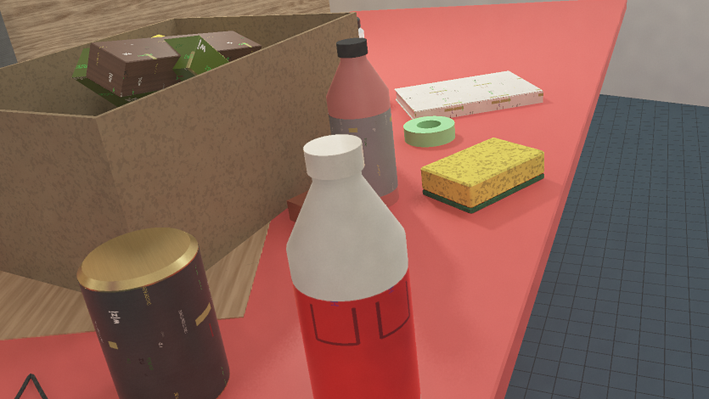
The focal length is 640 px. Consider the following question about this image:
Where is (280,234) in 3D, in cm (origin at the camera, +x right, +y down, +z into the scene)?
(-7.4, 3.5, 63.7)

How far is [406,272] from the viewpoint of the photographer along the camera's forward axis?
0.343 metres

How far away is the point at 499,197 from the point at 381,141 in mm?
134

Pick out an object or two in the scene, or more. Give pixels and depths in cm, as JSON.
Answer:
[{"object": "book", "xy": [468, 95], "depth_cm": 93.0}, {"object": "sponge", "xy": [482, 174], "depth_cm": 63.5}, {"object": "bottle", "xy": [364, 115], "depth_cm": 61.7}]

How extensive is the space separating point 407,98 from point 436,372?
0.591 metres

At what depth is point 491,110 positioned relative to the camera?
909 millimetres

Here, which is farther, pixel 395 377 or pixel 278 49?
pixel 278 49

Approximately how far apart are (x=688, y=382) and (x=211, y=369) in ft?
4.223

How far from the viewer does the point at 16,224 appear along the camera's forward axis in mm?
581

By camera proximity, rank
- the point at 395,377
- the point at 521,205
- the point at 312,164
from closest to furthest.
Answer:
the point at 312,164, the point at 395,377, the point at 521,205

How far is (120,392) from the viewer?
41.0 centimetres

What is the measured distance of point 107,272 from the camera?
14.88 inches

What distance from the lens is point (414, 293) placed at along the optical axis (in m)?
0.516

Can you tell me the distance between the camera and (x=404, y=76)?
1.138 m

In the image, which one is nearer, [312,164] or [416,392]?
[312,164]

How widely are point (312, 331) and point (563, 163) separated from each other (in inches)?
18.30

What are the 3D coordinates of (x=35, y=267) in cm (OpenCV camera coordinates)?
(-30.0, 6.4, 59.9)

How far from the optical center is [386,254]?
1.064 ft
